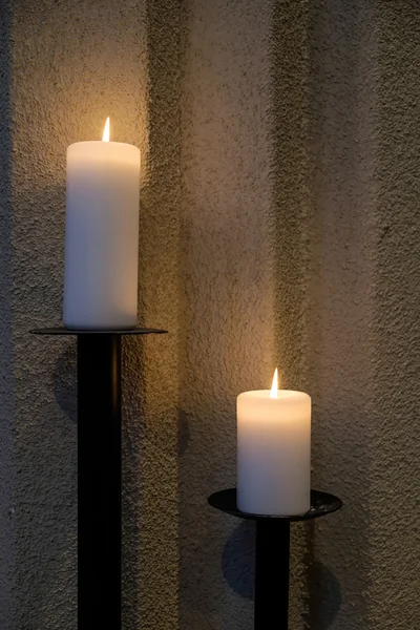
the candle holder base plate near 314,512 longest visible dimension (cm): 14.4
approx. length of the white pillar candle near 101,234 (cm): 21.8
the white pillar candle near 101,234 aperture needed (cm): 7.6
